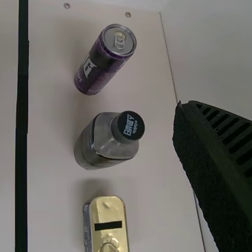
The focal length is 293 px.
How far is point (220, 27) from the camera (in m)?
0.505
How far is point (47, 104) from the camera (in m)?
0.513
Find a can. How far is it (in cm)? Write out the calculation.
Pixel: (104, 60)
Opposite edges: (91, 48), (117, 71)
Apparent size = √((117 - 91)² + (71 - 48)²) = 35 px
True size ≈ 5.4 cm
Depth = focal length · true size / apparent size = 293 · 5.4 / 35 = 45.2 cm
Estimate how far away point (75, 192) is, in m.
0.470
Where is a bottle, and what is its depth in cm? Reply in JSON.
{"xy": [105, 143], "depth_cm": 38.1}
